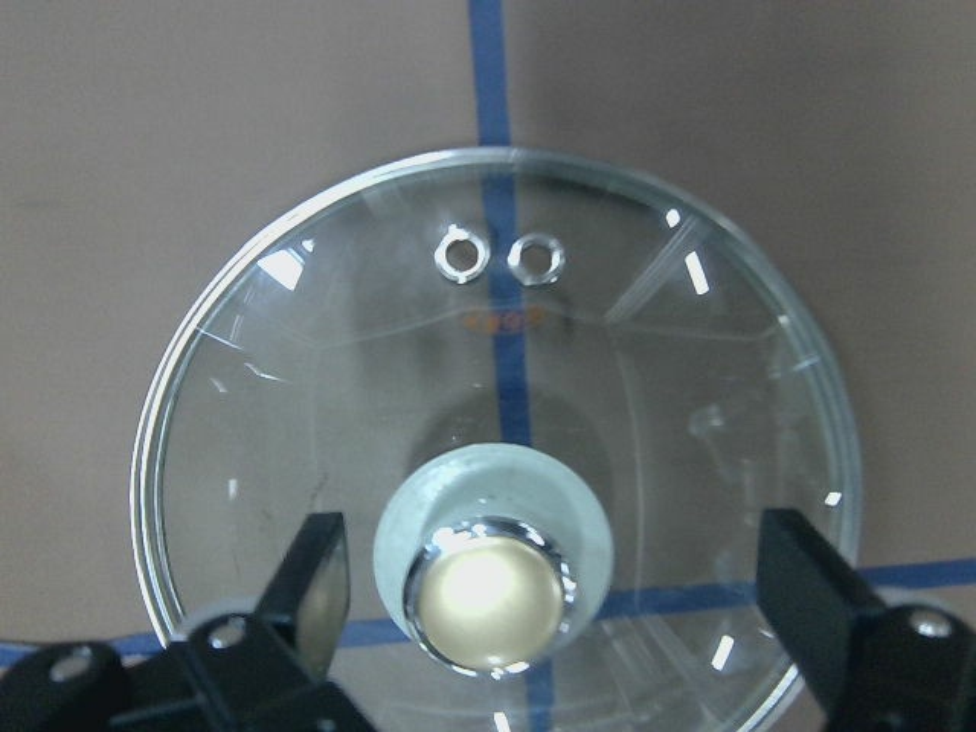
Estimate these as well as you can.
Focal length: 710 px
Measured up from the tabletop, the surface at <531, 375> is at 0.0 cm.
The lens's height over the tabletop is 22.3 cm.
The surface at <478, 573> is 7.5 cm above the tabletop.
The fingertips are 7.3 cm off the tabletop.
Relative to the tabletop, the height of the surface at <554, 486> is 4.3 cm.
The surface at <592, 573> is 4.9 cm above the tabletop.
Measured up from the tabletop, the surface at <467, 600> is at 7.5 cm.
